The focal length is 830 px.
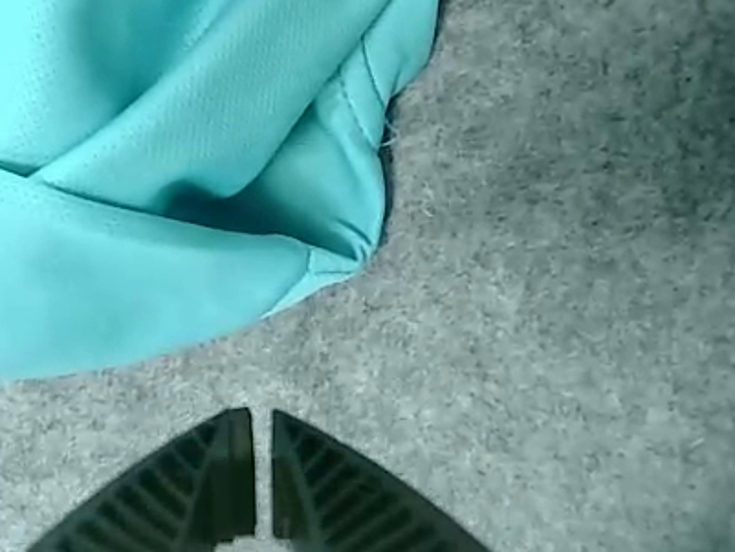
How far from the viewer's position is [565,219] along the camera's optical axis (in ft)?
0.630

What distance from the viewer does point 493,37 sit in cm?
18.5

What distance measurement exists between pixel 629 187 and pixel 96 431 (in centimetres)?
14.0

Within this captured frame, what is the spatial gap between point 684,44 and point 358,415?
111mm

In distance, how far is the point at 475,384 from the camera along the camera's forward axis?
20.2 centimetres

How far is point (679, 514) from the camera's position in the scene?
21.4 cm

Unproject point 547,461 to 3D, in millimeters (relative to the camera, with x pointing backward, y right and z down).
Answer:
(-209, 44, 45)

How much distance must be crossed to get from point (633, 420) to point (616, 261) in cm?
4.1

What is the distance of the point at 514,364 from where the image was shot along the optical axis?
20.1 cm

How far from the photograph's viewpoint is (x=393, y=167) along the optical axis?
0.189 metres

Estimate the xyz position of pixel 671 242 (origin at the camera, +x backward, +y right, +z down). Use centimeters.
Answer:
(-19.5, 6.8, -0.7)

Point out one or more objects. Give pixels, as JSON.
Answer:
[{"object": "teal shirt", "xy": [120, 125]}]

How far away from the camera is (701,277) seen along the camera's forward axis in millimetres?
197

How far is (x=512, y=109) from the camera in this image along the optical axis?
18.7 cm

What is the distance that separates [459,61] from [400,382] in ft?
0.247
